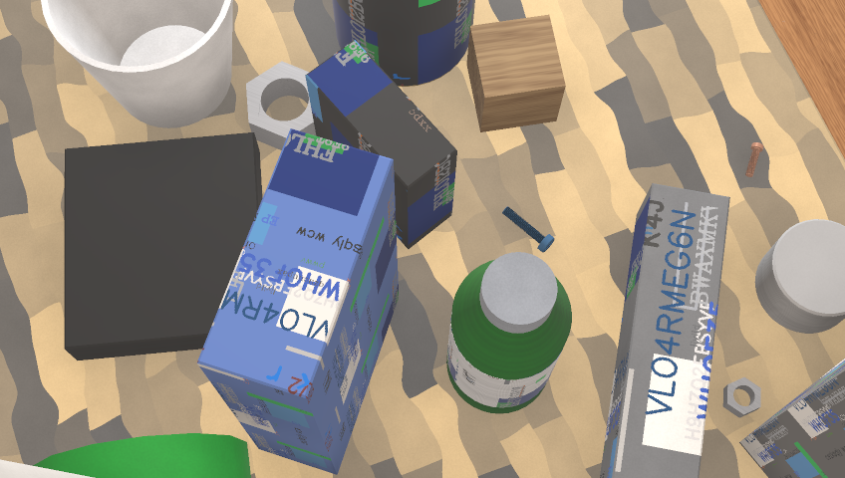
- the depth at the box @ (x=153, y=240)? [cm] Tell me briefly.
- Maybe 57.8 centimetres.
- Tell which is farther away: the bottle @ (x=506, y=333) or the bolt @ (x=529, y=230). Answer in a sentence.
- The bolt, it's more distant.
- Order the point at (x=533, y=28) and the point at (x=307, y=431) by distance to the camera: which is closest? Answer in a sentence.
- The point at (x=307, y=431) is the nearer one.
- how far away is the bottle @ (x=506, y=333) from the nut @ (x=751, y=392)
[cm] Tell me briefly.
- 16.2 centimetres or so.
